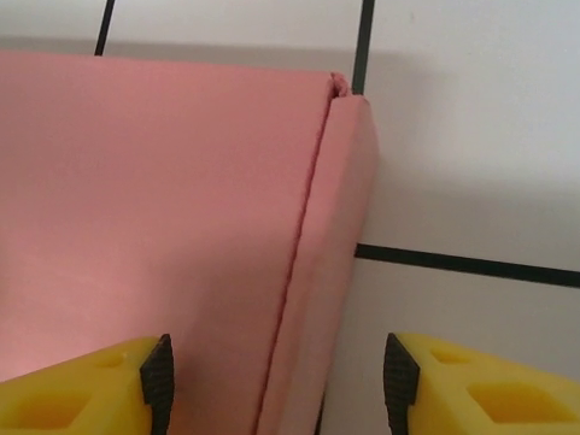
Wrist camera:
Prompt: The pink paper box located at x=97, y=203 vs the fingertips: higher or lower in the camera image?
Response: higher

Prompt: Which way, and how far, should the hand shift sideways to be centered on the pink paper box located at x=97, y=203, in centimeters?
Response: left: 4.4

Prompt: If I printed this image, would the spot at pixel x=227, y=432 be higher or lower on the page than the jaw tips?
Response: lower

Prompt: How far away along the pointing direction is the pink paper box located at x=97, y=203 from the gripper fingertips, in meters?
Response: 0.033

